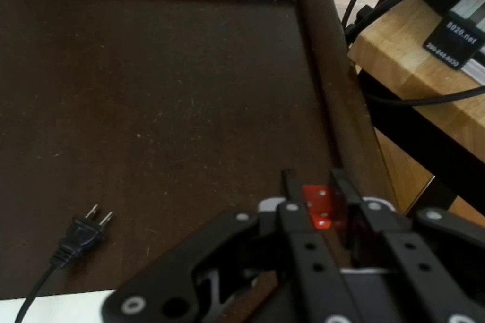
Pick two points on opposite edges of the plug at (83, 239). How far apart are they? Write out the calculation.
Actual span ≈ 2.3 cm
Edge pixels: (67, 229), (93, 246)
Span in the image = √((93 − 67)² + (246 − 229)²) = 31 px
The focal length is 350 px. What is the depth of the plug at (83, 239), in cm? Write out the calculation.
Distance = focal length × actual span ÷ span in the image = 350 × 2.3 ÷ 31 = 26.0 cm
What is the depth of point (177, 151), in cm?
30.8
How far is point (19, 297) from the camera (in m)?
0.24
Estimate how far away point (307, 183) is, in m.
0.31
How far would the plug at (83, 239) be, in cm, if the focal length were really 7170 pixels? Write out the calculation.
Distance = focal length × actual span ÷ span in the image = 7170 × 2.3 ÷ 31 = 532.0 cm
